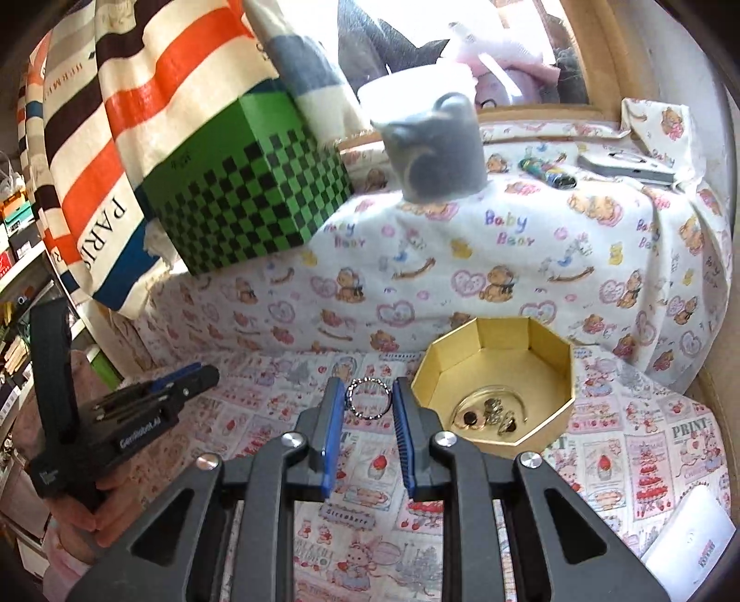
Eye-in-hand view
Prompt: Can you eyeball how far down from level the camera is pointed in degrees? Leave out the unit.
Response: 31

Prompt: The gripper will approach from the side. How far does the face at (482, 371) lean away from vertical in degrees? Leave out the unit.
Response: 86

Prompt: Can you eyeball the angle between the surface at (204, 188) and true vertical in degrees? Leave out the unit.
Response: 4

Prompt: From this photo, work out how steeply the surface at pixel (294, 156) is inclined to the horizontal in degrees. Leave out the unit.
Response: 90

